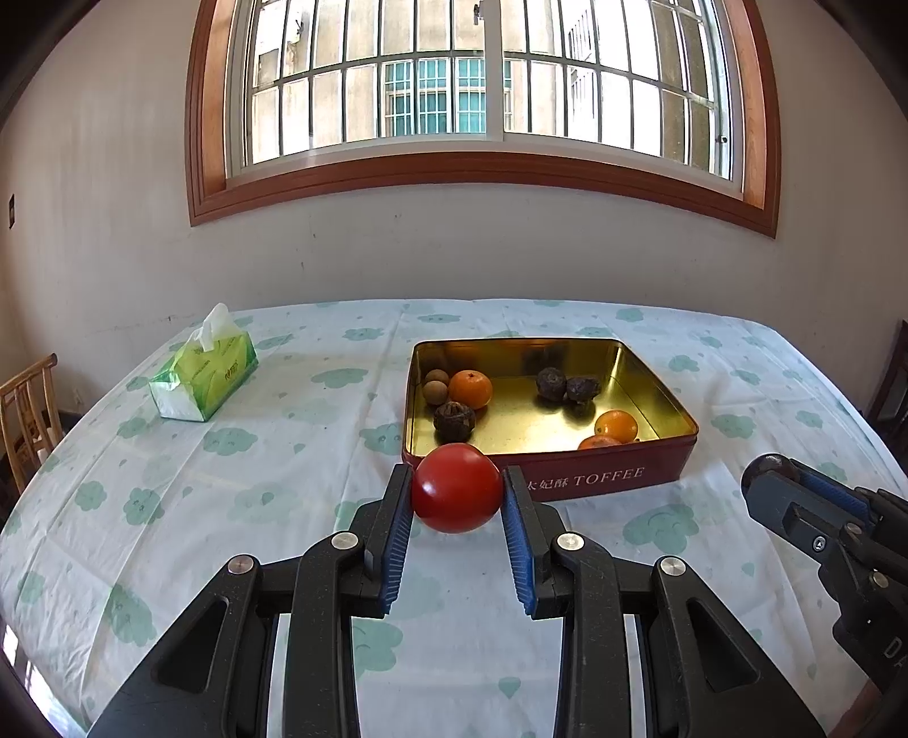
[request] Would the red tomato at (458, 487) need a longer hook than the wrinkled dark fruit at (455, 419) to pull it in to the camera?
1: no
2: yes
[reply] 1
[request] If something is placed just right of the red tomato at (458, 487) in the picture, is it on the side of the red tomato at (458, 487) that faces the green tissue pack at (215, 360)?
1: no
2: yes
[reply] 1
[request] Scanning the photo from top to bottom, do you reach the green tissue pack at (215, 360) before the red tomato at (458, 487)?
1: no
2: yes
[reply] 2
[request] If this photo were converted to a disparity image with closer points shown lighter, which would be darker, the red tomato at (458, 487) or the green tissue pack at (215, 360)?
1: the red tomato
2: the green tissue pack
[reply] 2
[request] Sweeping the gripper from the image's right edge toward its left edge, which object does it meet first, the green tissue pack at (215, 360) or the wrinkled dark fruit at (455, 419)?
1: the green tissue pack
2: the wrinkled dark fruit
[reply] 2
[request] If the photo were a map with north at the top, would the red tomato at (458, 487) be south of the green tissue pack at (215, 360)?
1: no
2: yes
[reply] 2
